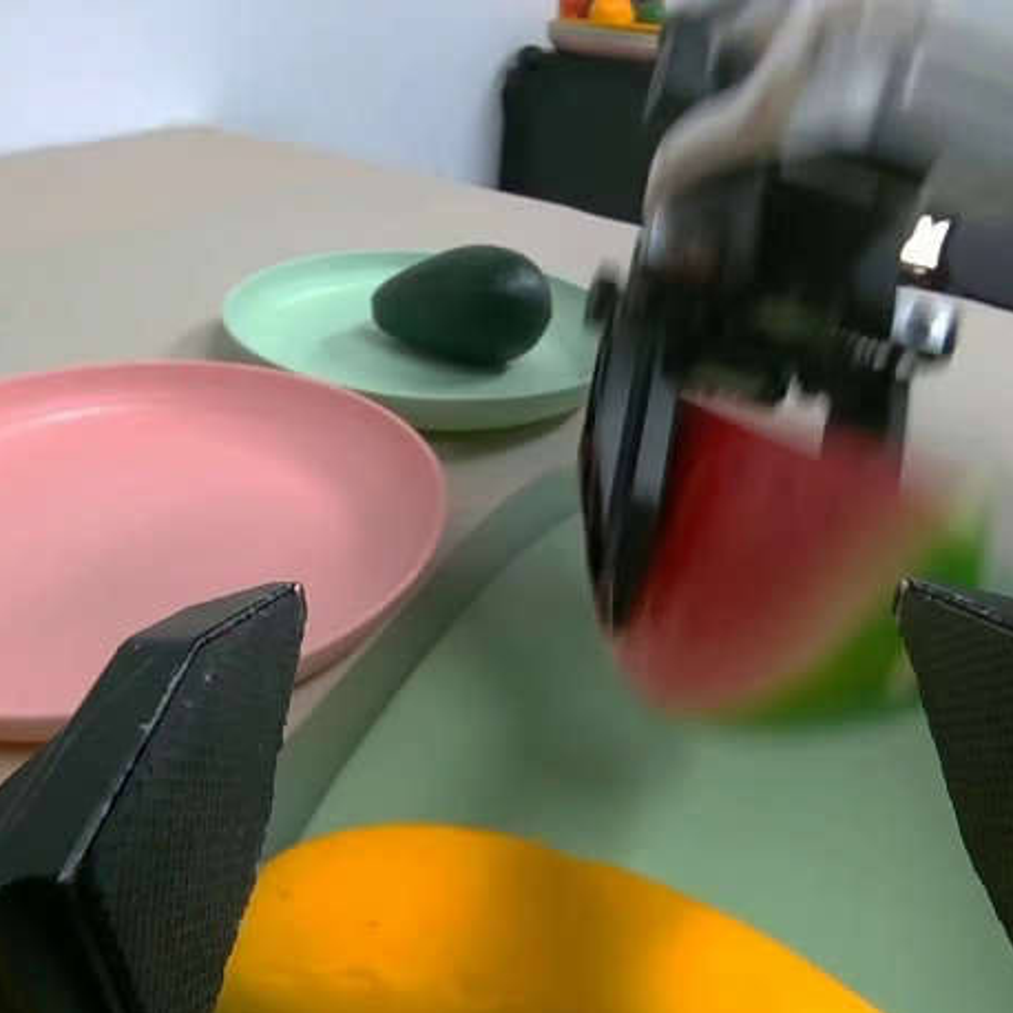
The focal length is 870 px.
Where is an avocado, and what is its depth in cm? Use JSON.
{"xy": [472, 308], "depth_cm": 40.8}
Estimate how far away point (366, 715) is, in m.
0.229
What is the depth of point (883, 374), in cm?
20.3
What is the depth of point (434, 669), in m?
0.245
